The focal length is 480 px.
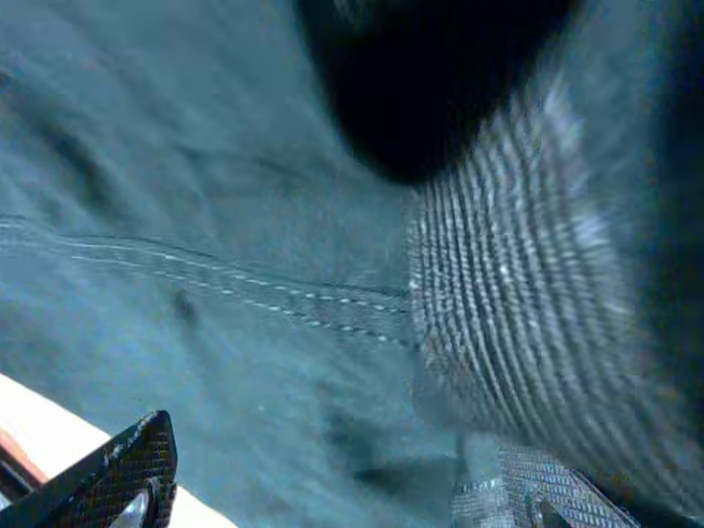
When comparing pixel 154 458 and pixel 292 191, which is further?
pixel 292 191

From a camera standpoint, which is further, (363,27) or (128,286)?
(128,286)

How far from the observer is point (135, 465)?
7.6 centimetres

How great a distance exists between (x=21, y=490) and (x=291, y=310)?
0.304 metres

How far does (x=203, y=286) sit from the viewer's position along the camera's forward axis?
134 millimetres

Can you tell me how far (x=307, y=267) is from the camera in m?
0.113

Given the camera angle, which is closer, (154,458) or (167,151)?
(154,458)

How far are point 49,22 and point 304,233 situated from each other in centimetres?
7.9

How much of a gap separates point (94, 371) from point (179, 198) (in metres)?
0.108

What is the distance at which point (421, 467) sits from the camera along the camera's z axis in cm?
12.6

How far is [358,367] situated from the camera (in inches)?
4.72

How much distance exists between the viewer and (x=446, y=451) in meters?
0.119

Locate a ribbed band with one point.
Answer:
(530, 292)

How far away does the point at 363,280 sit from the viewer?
4.25 inches

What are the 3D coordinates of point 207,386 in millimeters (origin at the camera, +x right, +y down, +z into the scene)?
(-47, 40, 154)

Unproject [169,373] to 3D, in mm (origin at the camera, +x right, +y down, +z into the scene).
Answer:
(-62, 37, 162)

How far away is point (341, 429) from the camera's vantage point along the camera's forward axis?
0.134 metres

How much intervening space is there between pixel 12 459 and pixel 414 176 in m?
0.356
